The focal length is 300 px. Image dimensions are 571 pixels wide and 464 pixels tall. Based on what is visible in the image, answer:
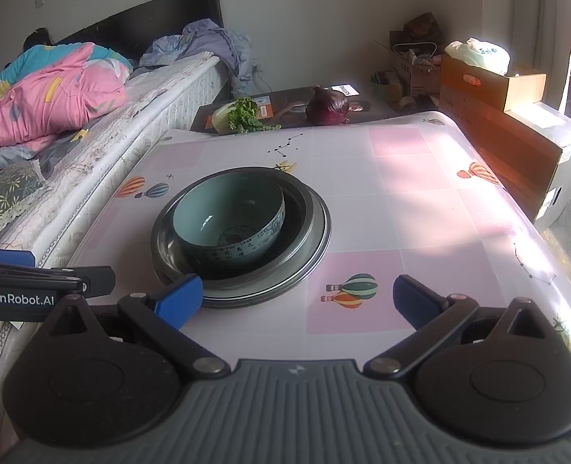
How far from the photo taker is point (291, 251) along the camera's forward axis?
25.5cm

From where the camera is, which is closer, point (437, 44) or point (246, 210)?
point (246, 210)

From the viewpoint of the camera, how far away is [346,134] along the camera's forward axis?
510mm

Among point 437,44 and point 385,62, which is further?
point 385,62

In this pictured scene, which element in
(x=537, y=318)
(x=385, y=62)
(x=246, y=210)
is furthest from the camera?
(x=385, y=62)

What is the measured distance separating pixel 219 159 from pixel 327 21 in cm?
146.2

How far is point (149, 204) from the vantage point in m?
0.435

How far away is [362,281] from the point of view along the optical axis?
0.947 ft

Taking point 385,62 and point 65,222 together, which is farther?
point 385,62

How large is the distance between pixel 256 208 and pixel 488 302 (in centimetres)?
26.3

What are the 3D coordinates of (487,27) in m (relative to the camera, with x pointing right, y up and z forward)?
(0.894, 0.884, 0.867)

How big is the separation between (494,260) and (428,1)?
1692 millimetres

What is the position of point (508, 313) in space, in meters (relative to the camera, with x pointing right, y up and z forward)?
(0.065, -0.026, 0.068)

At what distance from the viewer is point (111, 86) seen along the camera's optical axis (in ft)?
2.537

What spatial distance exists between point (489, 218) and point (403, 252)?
133 millimetres

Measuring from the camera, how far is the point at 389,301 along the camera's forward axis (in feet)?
0.875

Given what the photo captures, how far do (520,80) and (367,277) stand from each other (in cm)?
86.7

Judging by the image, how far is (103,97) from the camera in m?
0.714

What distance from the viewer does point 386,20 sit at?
1.361 meters

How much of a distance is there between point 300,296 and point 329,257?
55 mm

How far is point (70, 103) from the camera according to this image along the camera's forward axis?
0.629 meters

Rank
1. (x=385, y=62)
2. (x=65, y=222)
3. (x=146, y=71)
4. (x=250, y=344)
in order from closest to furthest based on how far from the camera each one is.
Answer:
(x=250, y=344)
(x=65, y=222)
(x=146, y=71)
(x=385, y=62)

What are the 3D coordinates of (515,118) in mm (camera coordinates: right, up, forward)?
(674, 319, 642)
